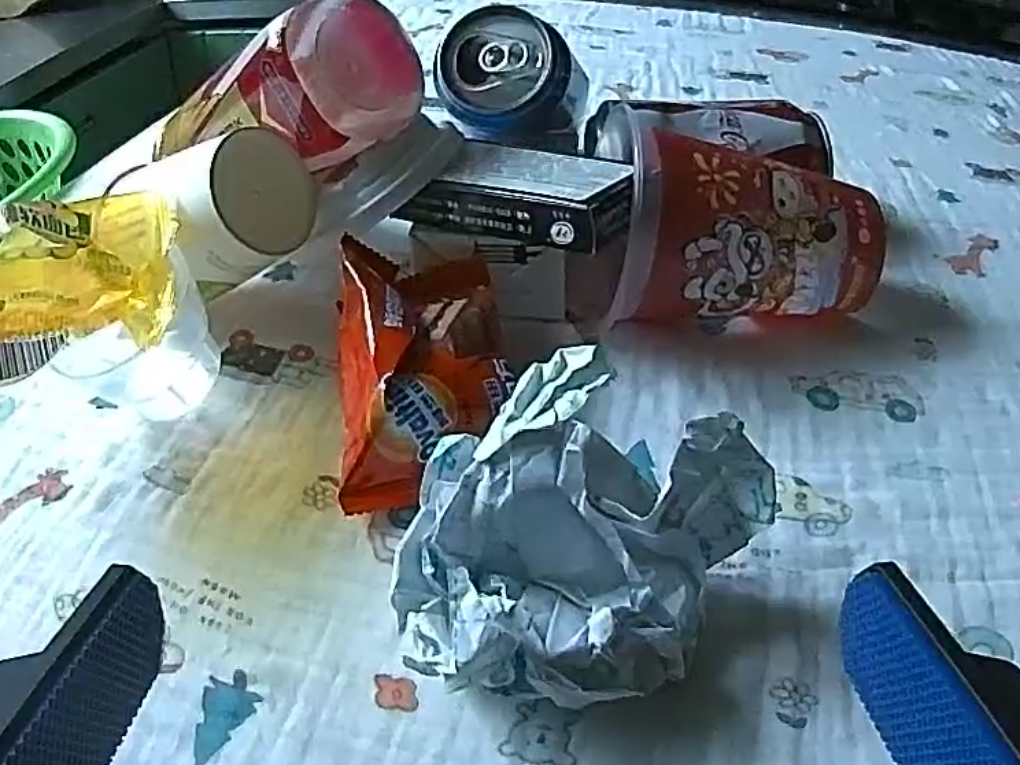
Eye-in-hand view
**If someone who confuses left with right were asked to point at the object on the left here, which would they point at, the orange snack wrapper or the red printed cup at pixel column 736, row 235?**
the red printed cup

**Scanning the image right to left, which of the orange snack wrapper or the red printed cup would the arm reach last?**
the orange snack wrapper

